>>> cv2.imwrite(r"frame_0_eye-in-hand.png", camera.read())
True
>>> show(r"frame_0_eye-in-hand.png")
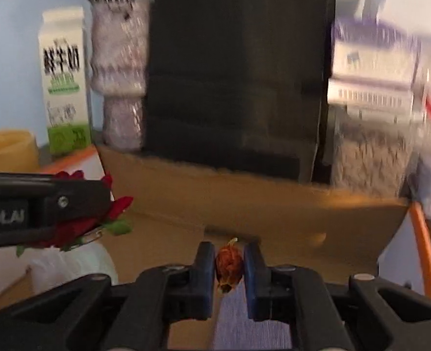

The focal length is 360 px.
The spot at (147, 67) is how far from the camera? The distance between the lens and the spot at (147, 67) is 52.7cm.
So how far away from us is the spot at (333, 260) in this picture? The spot at (333, 260) has a depth from the camera of 32.0cm.
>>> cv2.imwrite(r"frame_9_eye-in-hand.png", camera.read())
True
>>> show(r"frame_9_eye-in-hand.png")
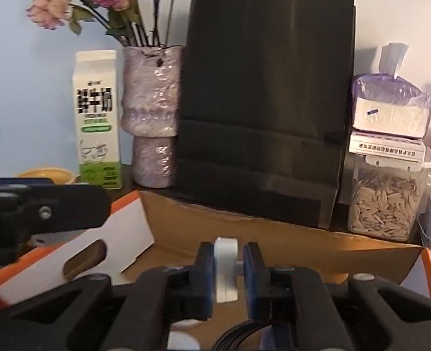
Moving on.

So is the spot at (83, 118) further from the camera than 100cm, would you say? nope
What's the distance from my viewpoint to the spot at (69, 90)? The spot at (69, 90) is at a depth of 80.4cm.
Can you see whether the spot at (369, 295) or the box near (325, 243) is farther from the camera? Of the two, the spot at (369, 295) and the box near (325, 243), the farther is the box near (325, 243).
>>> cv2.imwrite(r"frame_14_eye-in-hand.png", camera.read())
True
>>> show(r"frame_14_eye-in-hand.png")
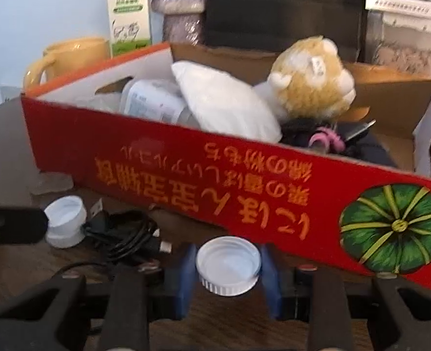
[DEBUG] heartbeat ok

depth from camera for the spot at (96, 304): The estimated depth of the spot at (96, 304) from the camera is 8.6cm.
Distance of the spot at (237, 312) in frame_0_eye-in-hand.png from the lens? The spot at (237, 312) in frame_0_eye-in-hand.png has a depth from the camera of 25.3cm.
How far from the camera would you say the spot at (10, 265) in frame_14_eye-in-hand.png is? The spot at (10, 265) in frame_14_eye-in-hand.png sits 19.8cm from the camera.
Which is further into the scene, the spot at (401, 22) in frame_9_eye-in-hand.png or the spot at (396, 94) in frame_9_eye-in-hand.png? Looking at the spot at (401, 22) in frame_9_eye-in-hand.png and the spot at (396, 94) in frame_9_eye-in-hand.png, the one further back is the spot at (401, 22) in frame_9_eye-in-hand.png.
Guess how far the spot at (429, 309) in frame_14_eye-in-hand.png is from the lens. The z-distance from the camera to the spot at (429, 309) in frame_14_eye-in-hand.png is 7.0cm.
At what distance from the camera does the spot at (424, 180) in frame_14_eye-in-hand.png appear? Relative to the camera, the spot at (424, 180) in frame_14_eye-in-hand.png sits at a depth of 14.7cm.
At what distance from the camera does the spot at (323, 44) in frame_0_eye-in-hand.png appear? The image puts the spot at (323, 44) in frame_0_eye-in-hand.png at a depth of 39.8cm.
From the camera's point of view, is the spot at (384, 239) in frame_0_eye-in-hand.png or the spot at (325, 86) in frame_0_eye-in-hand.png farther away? Comparing the spot at (325, 86) in frame_0_eye-in-hand.png with the spot at (384, 239) in frame_0_eye-in-hand.png, the object at greater depth is the spot at (325, 86) in frame_0_eye-in-hand.png.
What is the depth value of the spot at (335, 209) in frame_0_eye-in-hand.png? From where the picture was taken, the spot at (335, 209) in frame_0_eye-in-hand.png is about 30.6cm away.
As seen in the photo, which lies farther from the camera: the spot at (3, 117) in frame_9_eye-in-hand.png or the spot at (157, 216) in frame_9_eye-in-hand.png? Between the spot at (3, 117) in frame_9_eye-in-hand.png and the spot at (157, 216) in frame_9_eye-in-hand.png, the one lying at greater depth is the spot at (3, 117) in frame_9_eye-in-hand.png.
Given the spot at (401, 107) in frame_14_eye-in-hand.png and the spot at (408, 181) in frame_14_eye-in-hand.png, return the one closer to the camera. In the depth comparison of the spot at (401, 107) in frame_14_eye-in-hand.png and the spot at (408, 181) in frame_14_eye-in-hand.png, the closer one is the spot at (408, 181) in frame_14_eye-in-hand.png.
